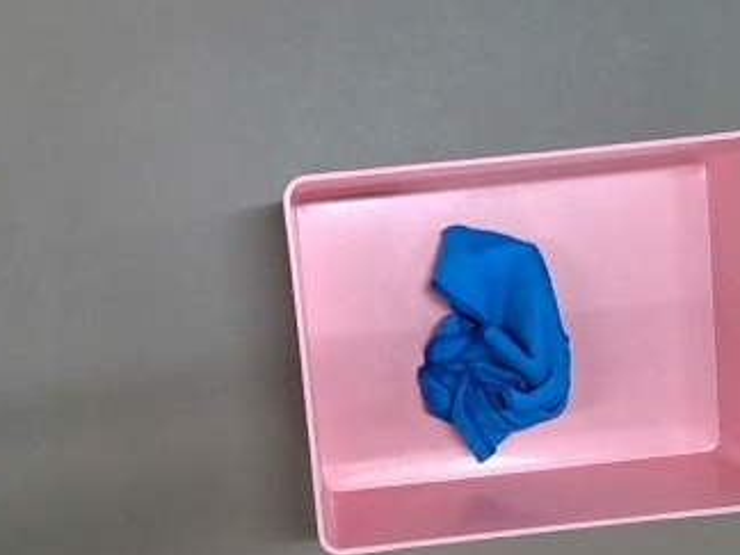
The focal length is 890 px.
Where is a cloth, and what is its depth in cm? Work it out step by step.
Position in the image: (496, 362)
Opposite edges: (482, 460), (515, 239)
Size in the image = √((515 - 482)² + (460 - 239)²) = 223 px
Actual size ≈ 15.8 cm
Distance = focal length × actual size / size in the image = 890 × 15.8 / 223 = 63.1 cm
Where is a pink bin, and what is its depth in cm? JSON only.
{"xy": [668, 240], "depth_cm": 63.6}
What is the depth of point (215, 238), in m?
0.633
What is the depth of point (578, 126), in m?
0.624
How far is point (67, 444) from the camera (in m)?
0.651
